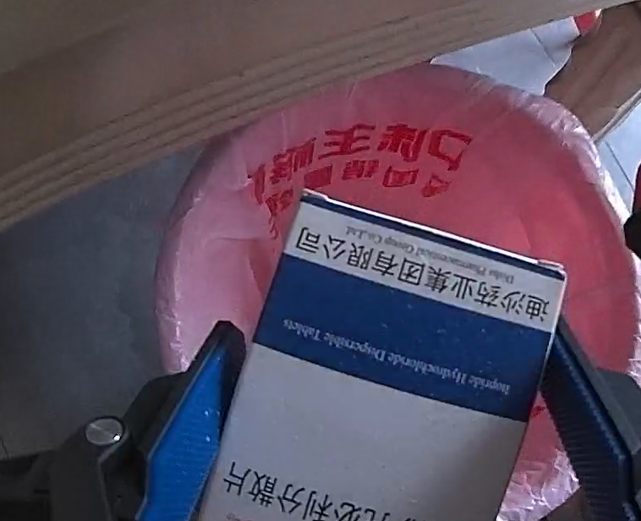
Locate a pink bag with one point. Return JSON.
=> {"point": [528, 195]}
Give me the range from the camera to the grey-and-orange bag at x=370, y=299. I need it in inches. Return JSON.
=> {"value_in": null}
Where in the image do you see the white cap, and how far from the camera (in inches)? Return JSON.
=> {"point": null, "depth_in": null}
